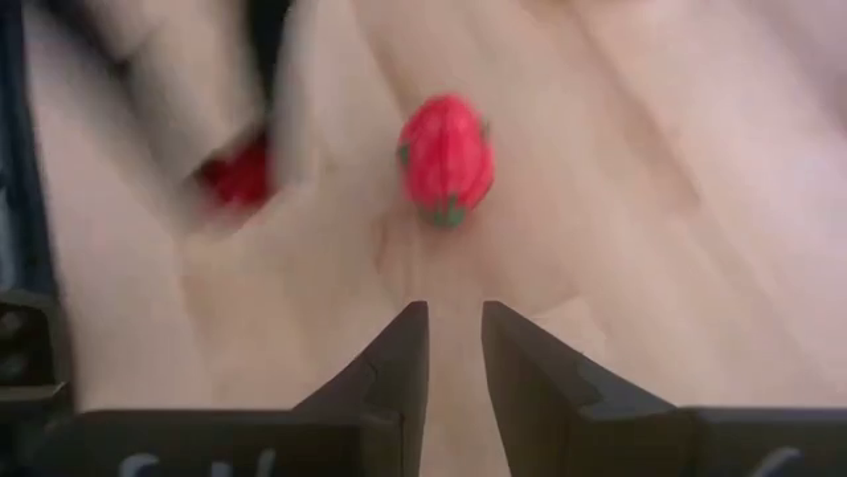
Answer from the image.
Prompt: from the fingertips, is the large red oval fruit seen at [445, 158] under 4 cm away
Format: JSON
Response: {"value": false}

